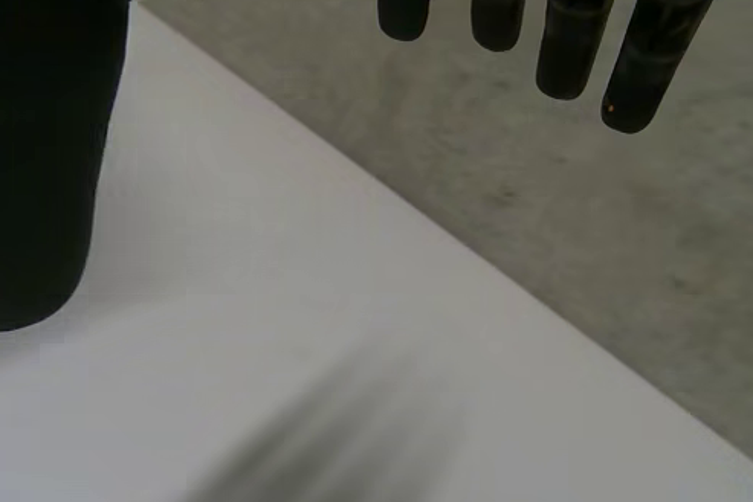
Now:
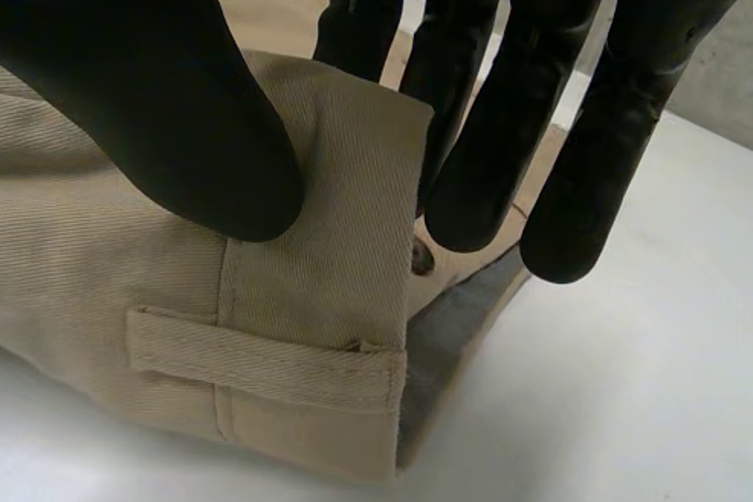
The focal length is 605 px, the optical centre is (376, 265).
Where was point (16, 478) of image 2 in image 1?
out of view
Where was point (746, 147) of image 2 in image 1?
[452, 234]
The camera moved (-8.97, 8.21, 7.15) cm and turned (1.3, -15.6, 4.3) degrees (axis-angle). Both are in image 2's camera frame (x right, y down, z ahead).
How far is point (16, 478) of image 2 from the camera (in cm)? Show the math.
In image 1: out of view, so can't triangulate
Depth ~ 14.0 cm
